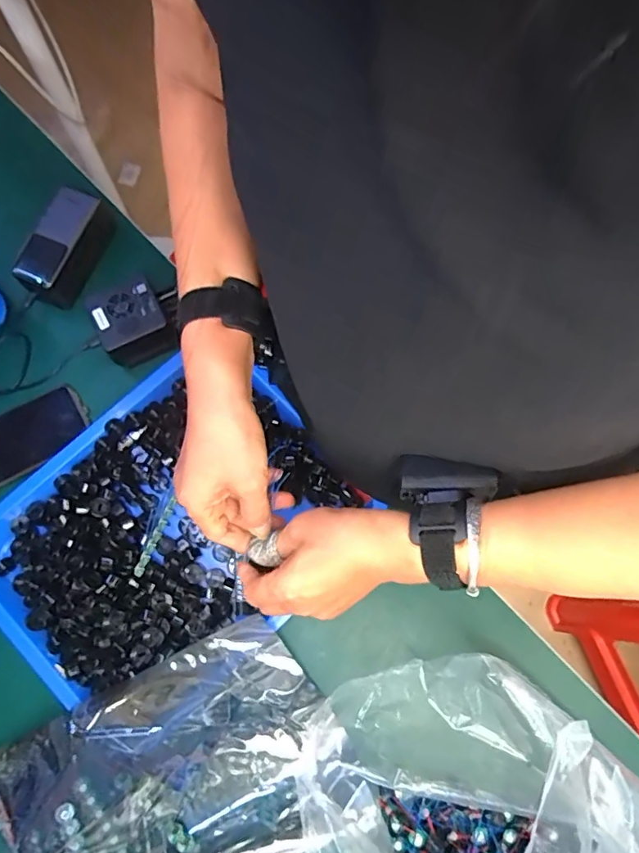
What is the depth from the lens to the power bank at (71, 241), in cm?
60.4
